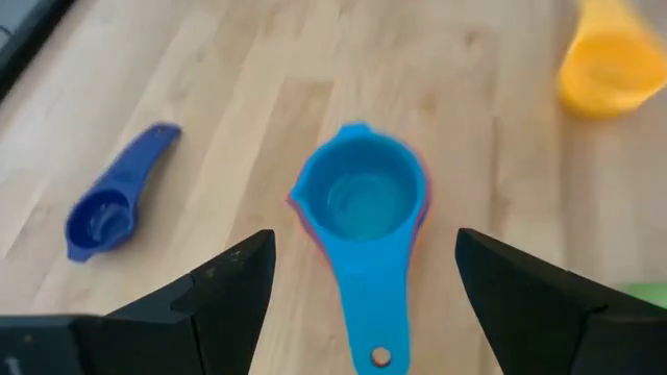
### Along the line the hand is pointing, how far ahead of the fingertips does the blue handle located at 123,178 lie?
approximately 6.4 in

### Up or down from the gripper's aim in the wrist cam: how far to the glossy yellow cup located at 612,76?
up by 2.0 in

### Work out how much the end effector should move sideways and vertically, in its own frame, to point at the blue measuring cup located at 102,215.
left by 7.9 in, down by 2.2 in

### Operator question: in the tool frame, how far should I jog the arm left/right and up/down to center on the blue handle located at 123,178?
left by 7.2 in, down by 1.1 in

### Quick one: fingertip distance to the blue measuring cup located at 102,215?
approximately 10.1 in

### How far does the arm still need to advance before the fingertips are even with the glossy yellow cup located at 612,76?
approximately 7.1 in

